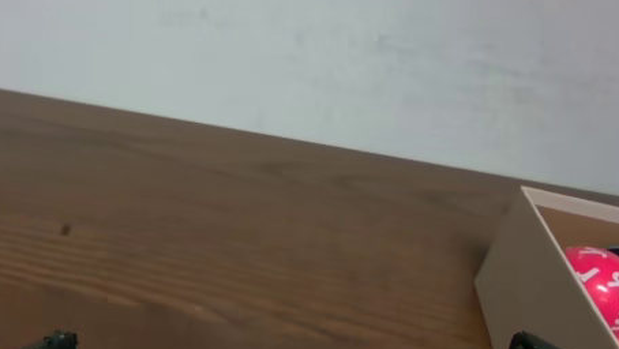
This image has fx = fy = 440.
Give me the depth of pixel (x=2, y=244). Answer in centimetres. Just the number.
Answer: 33.1
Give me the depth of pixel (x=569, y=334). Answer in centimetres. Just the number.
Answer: 24.9
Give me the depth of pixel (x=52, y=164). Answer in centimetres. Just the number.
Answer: 44.9
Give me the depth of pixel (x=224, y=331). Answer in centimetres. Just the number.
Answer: 30.1
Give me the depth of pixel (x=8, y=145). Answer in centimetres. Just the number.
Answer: 46.6
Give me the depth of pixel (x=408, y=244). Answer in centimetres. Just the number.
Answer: 44.5
